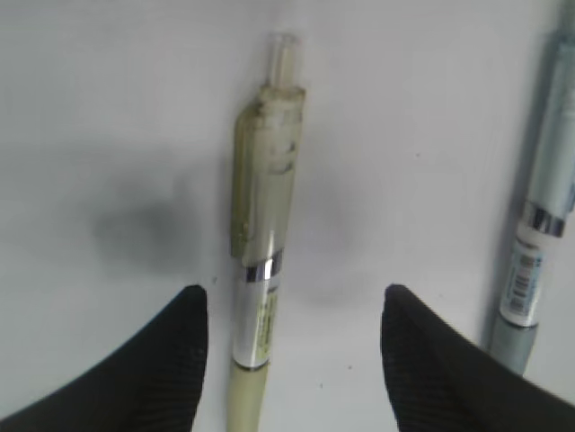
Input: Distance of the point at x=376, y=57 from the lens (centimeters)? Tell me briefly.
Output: Looking through the camera, the point at x=376, y=57 is about 10.5 centimeters away.
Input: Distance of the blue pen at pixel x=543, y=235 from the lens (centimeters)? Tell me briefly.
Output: Looking through the camera, the blue pen at pixel x=543, y=235 is about 12.2 centimeters away.
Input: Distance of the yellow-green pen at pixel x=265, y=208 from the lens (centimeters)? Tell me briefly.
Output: Looking through the camera, the yellow-green pen at pixel x=265, y=208 is about 11.2 centimeters away.
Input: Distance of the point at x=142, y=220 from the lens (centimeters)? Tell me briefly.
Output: Looking through the camera, the point at x=142, y=220 is about 12.0 centimeters away.
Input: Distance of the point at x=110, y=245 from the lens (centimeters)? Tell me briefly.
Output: Looking through the camera, the point at x=110, y=245 is about 12.2 centimeters away.
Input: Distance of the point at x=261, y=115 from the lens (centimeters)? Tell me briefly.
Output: Looking through the camera, the point at x=261, y=115 is about 10.3 centimeters away.
